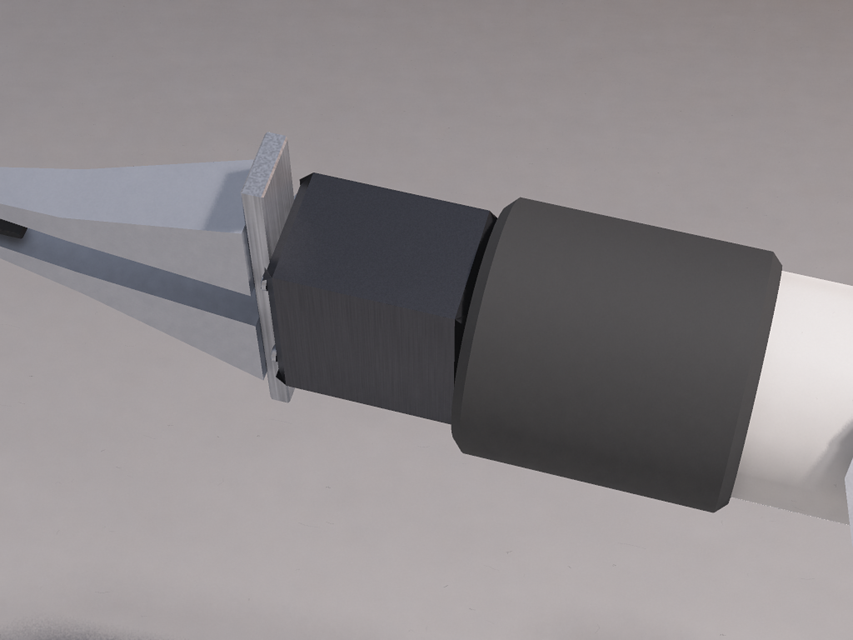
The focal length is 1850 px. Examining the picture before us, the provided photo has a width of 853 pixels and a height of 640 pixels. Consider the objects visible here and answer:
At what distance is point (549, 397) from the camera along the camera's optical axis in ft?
1.483

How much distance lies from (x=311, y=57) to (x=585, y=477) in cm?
149.4

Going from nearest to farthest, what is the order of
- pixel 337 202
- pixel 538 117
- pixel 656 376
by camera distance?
pixel 656 376 → pixel 337 202 → pixel 538 117

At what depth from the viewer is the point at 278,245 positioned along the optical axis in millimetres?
472

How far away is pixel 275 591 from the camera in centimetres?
78.8

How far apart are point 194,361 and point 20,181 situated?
1.835 feet

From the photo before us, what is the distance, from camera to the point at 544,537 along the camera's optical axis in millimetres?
847

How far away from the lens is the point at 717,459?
1.472 feet

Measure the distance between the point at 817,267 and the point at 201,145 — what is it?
1.775ft

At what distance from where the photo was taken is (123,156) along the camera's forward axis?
4.904 ft

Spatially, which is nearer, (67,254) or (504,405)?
(504,405)

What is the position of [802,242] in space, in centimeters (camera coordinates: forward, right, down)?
(132.9, 27.1, -5.6)

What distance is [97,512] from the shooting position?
2.808 feet

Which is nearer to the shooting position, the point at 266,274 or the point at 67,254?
the point at 266,274

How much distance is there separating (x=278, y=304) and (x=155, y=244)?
0.120 ft

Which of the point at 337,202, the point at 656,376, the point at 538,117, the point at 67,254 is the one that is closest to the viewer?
the point at 656,376

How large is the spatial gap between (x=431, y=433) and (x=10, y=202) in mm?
492

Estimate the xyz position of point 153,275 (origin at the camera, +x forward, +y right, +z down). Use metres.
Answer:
(0.505, -0.075, -0.012)

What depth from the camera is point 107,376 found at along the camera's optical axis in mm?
1023

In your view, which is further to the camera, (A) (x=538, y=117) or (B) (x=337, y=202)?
(A) (x=538, y=117)

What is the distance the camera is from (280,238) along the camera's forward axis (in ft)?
1.553

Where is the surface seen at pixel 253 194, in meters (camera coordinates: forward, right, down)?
(0.450, -0.042, -0.031)

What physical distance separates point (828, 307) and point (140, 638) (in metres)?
0.384
